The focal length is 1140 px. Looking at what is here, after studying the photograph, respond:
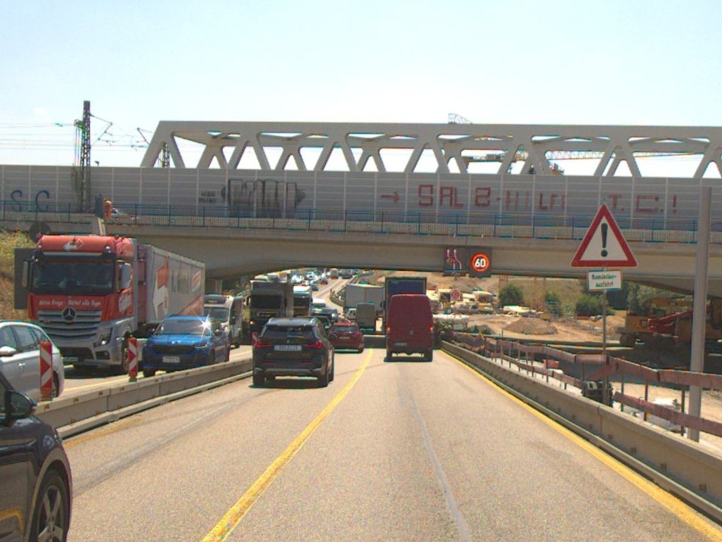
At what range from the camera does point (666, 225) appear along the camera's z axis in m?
77.8

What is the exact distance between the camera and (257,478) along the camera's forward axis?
11.2m

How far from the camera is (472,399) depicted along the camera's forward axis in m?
23.5

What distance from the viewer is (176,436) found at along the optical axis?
15.4m

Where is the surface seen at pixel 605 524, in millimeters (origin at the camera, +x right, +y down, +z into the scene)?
(1912, 1891, 8720)

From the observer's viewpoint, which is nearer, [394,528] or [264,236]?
[394,528]

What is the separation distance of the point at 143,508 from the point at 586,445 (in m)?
7.05

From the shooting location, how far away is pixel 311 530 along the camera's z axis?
848 cm

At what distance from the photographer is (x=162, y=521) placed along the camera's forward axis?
346 inches

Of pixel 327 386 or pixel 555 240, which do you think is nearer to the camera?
pixel 327 386

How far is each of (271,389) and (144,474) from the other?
14.8m

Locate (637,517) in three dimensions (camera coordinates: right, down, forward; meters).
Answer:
(2.25, 1.91, 9.07)

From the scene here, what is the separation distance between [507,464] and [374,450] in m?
2.08

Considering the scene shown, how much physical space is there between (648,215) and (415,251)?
18.4m

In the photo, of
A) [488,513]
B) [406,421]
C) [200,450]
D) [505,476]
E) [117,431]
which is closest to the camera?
[488,513]

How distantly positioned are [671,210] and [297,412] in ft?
205

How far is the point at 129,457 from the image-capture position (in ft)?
42.6

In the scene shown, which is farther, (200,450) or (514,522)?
(200,450)

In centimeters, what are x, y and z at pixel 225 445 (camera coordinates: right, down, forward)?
(-170, 208, 1421)

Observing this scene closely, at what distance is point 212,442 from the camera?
1484 cm

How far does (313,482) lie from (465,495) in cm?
162

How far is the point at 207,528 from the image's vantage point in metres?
8.43

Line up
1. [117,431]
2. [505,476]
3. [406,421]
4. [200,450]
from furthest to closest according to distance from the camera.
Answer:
[406,421] → [117,431] → [200,450] → [505,476]
